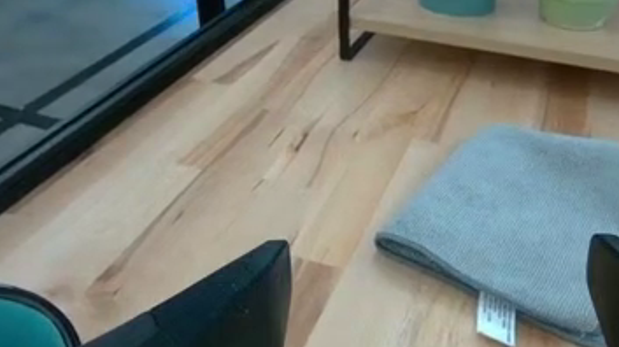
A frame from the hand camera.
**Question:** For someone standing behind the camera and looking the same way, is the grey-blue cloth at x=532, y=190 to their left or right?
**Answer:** Right.

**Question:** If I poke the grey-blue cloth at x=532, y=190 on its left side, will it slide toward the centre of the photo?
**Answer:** No.

